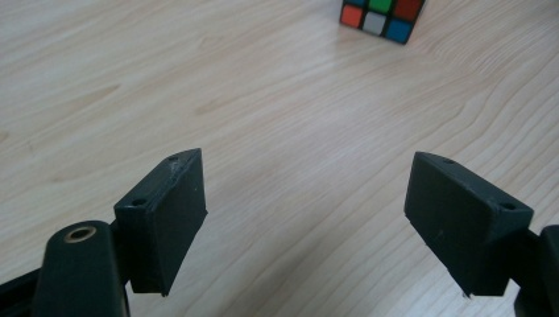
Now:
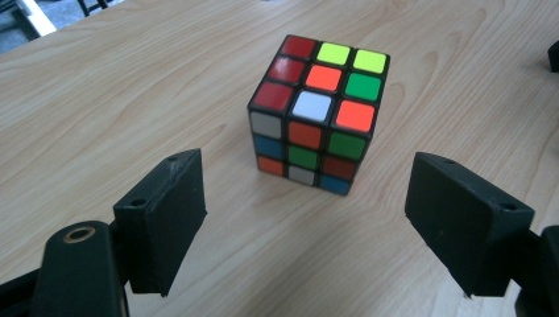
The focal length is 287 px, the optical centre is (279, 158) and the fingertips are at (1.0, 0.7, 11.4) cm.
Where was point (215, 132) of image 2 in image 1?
[305, 0]
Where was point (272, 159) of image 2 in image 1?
[355, 6]
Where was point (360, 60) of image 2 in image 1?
out of view
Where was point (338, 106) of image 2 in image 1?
out of view
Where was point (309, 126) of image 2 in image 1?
out of view
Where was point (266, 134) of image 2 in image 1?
out of view
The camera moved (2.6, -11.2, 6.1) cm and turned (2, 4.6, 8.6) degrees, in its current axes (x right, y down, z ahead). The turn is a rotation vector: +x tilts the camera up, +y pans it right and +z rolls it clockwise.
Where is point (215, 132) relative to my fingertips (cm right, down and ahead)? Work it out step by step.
Match in image 1: (305, 0)
Lens distortion: small
With the camera's turn undone = (305, 0) rotated by (-2, -4.6, -8.6) degrees = (259, 13)
Disparity in y = 13 - 132 = -119 px
Pixels from centre = 13 - 158 = -145 px
Depth = (focal length · move down - pixels from centre · move ahead) / disparity = (287 · (-11.2) - (-145) · 6.1) / (-119) = (-3214.4 - (-884.5)) / (-119) = -2329.9 / (-119) = 19.6 cm
Right of the camera = (x - centre x) · depth / focal length = (215 - 279) · 19.6 / 287 = -4.4 cm
Down from the camera = (y - centre y) · depth / focal length = (132 - 158) · 19.6 / 287 = -1.8 cm
Offset = (right, down, depth) - fingertips = (-4.4, -1.8, 19.6) - (1.0, 0.7, 11.4) = (-5.4, -2.5, 8.2) cm
Would closing now pinch that exact spot? no
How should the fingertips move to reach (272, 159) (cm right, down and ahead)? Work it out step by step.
Match in image 1: (355, 6)
Lens distortion: small
With the camera's turn undone = (355, 6) rotated by (-2, -4.6, -8.6) degrees = (308, 13)
Disparity in y = 13 - 159 = -146 px
Pixels from centre = 13 - 158 = -145 px
Depth = (focal length · move down - pixels from centre · move ahead) / disparity = (287 · (-11.2) - (-145) · 6.1) / (-146) = (-3214.4 - (-884.5)) / (-146) = -2329.9 / (-146) = 16.0 cm
Right of the camera = (x - centre x) · depth / focal length = (272 - 279) · 16.0 / 287 = -0.4 cm
Down from the camera = (y - centre y) · depth / focal length = (159 - 158) · 16.0 / 287 = 0.1 cm
Offset = (right, down, depth) - fingertips = (-0.4, 0.1, 16.0) - (1.0, 0.7, 11.4) = (-1.4, -0.6, 4.6) cm
Would closing now pinch that exact spot? no
